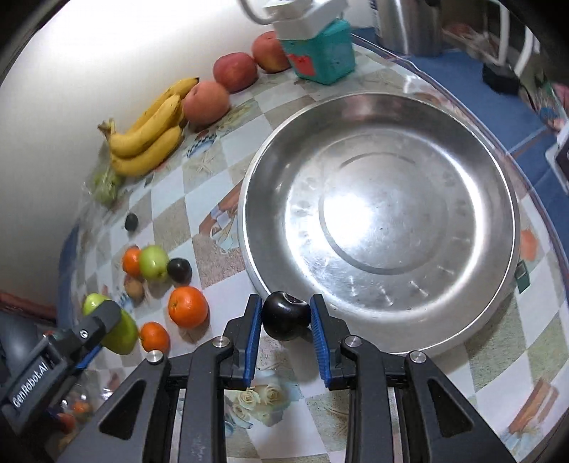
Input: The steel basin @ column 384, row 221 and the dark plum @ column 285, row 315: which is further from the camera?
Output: The steel basin
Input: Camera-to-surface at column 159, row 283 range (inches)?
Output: 9.2 in
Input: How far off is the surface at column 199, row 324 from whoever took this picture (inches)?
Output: 7.9 in
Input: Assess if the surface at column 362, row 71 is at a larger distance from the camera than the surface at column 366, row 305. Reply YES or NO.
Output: YES
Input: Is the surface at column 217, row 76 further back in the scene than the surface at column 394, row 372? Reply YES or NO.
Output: YES
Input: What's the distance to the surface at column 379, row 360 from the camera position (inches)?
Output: 2.5 in
